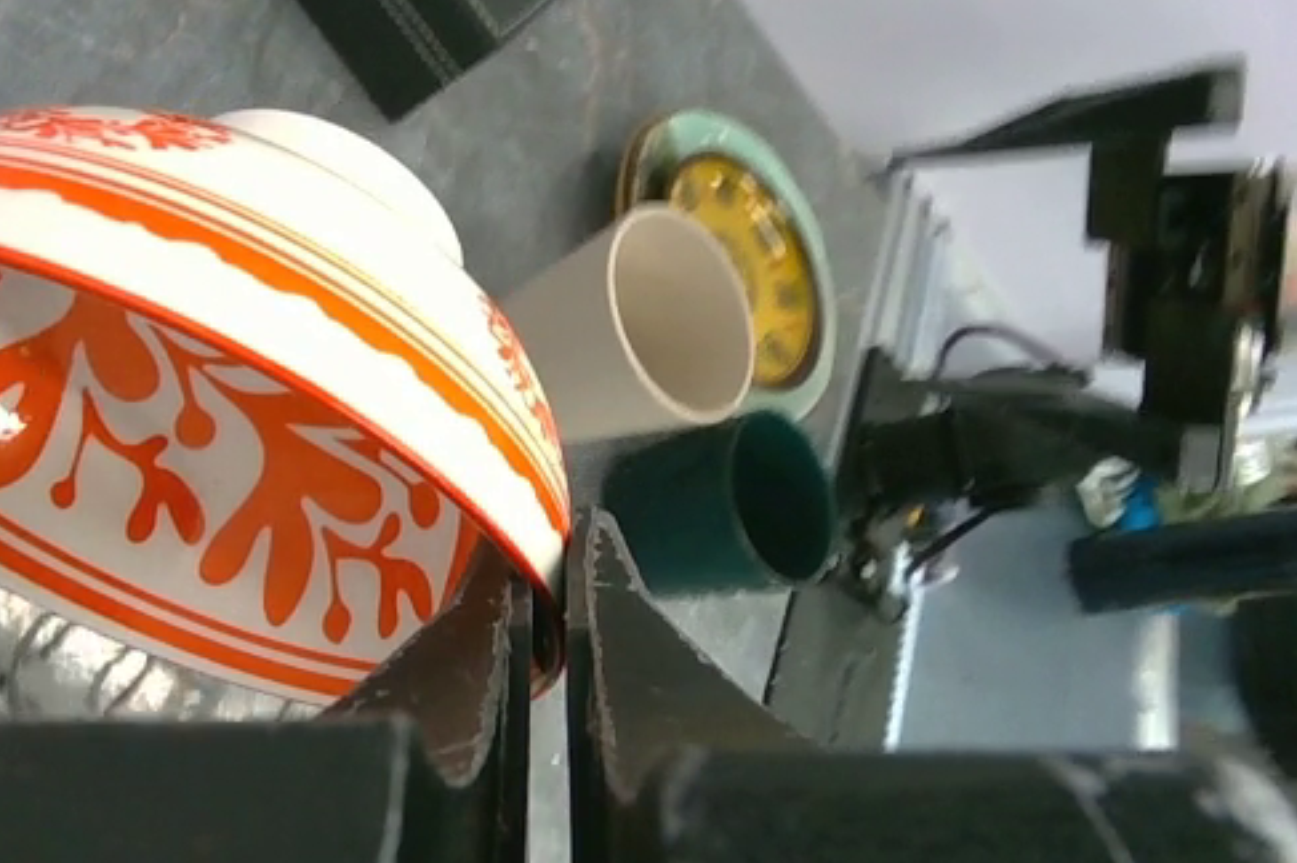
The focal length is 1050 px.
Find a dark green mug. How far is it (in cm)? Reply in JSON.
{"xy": [725, 507], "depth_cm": 47.4}
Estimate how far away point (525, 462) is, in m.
0.12
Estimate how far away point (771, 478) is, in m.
0.55
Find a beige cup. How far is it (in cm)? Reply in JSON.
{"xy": [672, 328], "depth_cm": 46.0}
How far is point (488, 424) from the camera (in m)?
0.11
